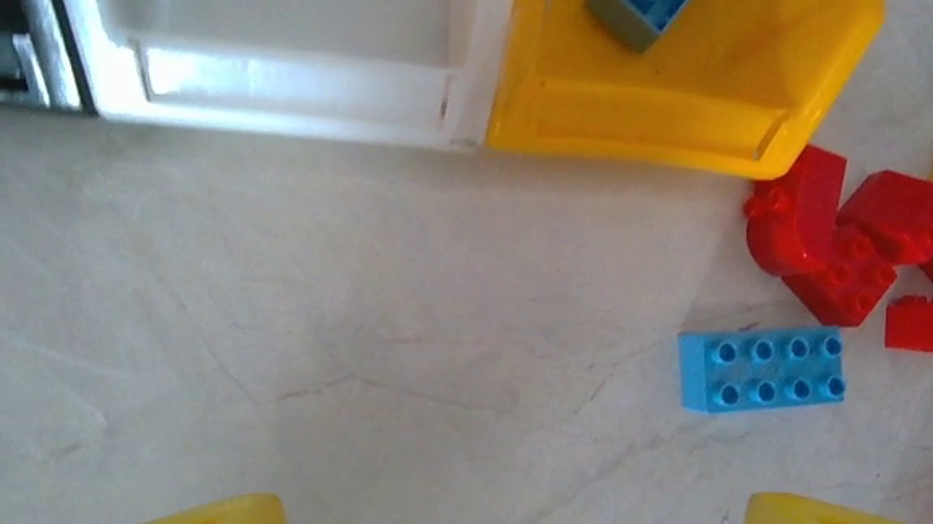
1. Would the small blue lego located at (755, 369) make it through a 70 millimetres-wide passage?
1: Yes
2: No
1: Yes
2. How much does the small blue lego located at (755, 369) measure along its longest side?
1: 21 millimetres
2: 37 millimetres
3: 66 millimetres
3: 66 millimetres
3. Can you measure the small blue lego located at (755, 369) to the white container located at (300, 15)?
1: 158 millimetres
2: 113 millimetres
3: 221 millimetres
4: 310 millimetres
3: 221 millimetres
